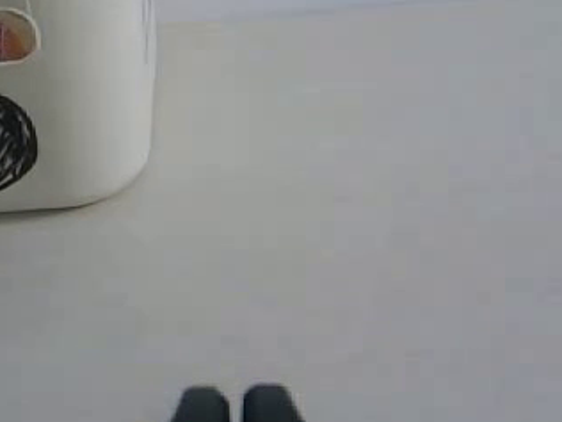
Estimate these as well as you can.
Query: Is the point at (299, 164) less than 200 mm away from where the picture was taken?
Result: No
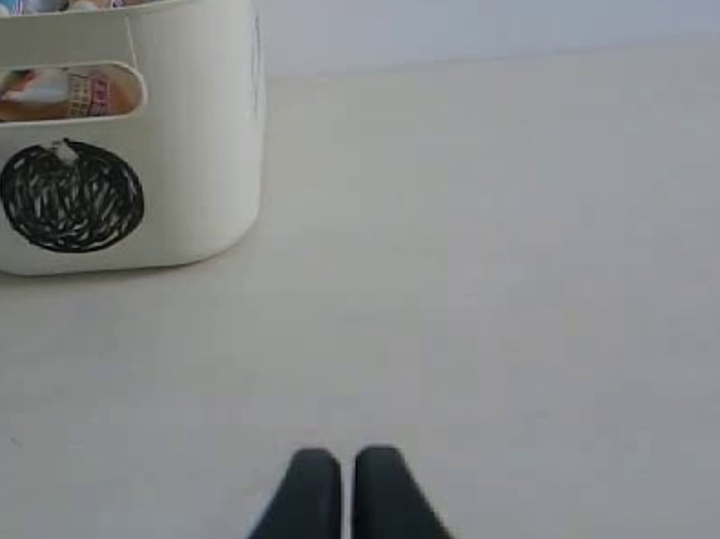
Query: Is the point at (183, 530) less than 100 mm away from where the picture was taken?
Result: No
